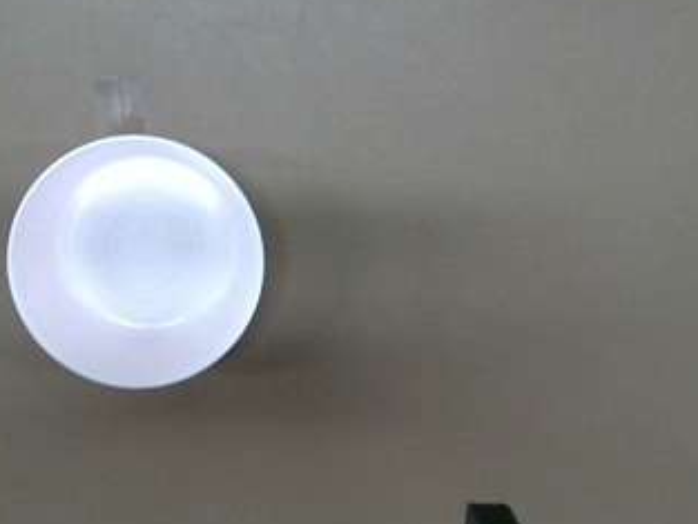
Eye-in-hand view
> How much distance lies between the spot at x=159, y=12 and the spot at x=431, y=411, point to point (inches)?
~9.9 in
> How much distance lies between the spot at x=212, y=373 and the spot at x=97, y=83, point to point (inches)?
~6.3 in
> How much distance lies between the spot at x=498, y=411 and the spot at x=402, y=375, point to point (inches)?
~2.2 in
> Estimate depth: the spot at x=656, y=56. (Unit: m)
~0.452 m
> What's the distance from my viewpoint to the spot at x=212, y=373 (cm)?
~45.5 cm
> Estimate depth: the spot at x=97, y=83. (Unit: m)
~0.419 m
